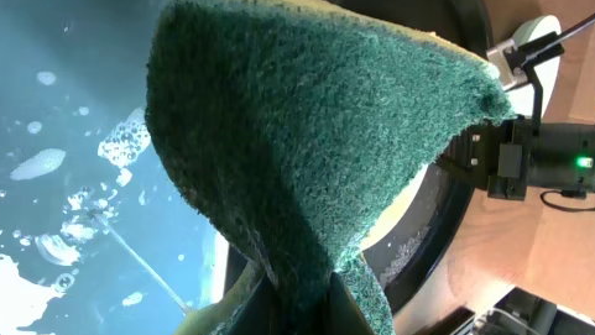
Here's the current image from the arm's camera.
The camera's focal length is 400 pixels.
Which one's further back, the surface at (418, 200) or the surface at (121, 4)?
The surface at (418, 200).

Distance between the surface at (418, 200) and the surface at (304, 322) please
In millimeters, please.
388 mm.

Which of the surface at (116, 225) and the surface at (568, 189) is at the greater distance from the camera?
The surface at (568, 189).

